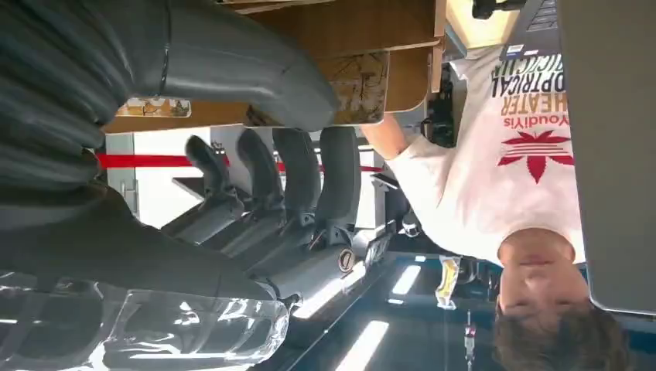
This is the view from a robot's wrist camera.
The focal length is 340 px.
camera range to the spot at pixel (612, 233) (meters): 0.167
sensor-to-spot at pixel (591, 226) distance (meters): 0.171
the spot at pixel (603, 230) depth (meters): 0.168
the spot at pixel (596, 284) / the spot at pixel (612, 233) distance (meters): 0.027
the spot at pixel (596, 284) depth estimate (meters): 0.163
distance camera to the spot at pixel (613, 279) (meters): 0.162
